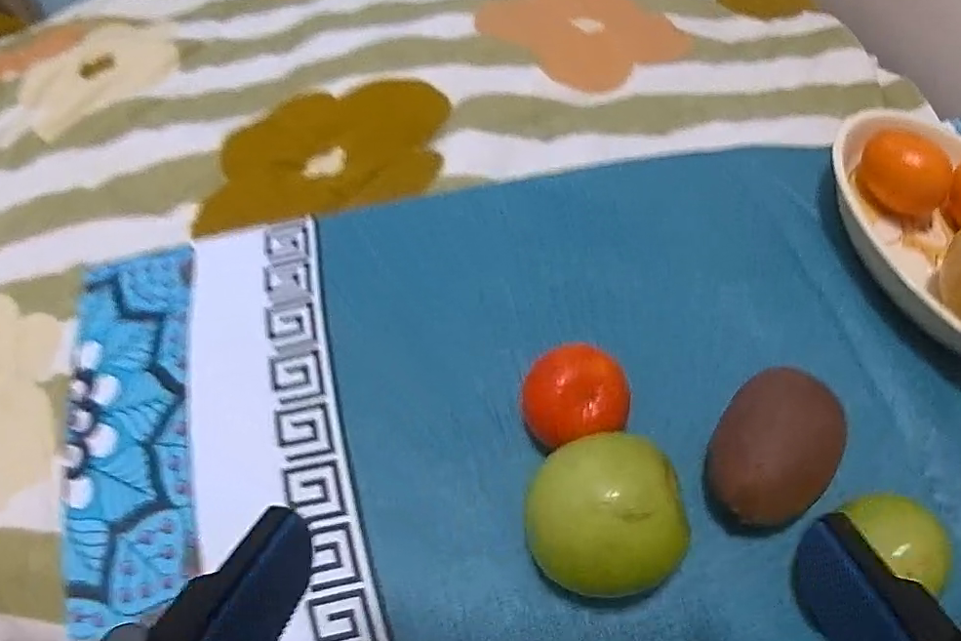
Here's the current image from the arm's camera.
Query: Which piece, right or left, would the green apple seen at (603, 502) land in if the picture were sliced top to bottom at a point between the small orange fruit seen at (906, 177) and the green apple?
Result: Left.
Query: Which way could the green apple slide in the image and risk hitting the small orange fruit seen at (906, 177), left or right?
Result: Right.
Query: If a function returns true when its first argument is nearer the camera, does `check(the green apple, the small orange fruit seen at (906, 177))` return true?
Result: Yes.
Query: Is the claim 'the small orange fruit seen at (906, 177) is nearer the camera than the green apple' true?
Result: No.
